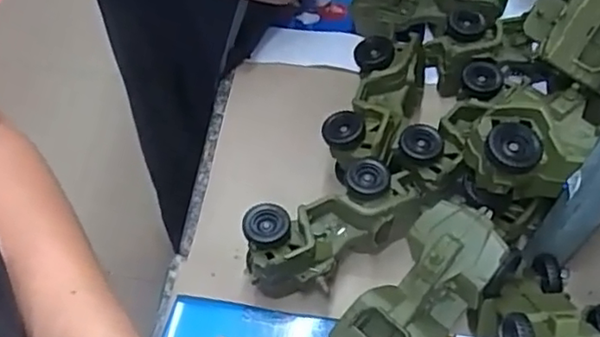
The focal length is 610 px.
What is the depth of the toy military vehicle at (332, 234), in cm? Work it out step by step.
Edges: (246, 267), (419, 187)
Actual size ≈ 18.9 cm
Size in the image = √((419 − 246)² + (267 − 187)²) = 191 px
Depth = focal length × actual size ÷ size in the image = 610 × 18.9 ÷ 191 = 60.4 cm
